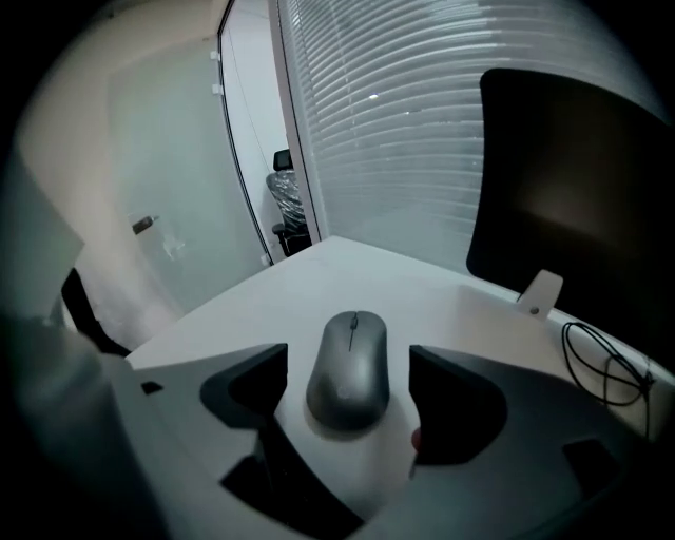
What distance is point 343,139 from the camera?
0.27 metres

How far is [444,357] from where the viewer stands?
6.2 cm

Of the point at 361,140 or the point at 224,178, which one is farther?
the point at 224,178

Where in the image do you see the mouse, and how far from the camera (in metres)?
(348, 368), 0.105 metres

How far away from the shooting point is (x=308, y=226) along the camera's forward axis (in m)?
0.48

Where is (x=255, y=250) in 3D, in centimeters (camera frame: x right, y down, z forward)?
(-70.1, -16.8, 122.9)

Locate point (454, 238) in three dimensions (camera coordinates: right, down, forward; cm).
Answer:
(16.6, -4.6, 20.0)

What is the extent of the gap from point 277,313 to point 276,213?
1.38m

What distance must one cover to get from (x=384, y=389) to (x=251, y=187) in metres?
1.48

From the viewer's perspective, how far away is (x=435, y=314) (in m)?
0.16

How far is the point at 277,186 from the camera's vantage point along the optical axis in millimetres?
1165

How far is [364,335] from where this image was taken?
13.2 cm

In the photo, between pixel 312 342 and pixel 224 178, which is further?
pixel 224 178

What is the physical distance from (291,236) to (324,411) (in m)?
1.28

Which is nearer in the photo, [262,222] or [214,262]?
[214,262]

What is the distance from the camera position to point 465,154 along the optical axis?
0.457 ft

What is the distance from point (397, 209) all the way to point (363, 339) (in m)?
0.22

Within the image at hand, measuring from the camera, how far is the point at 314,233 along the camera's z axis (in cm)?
47.9
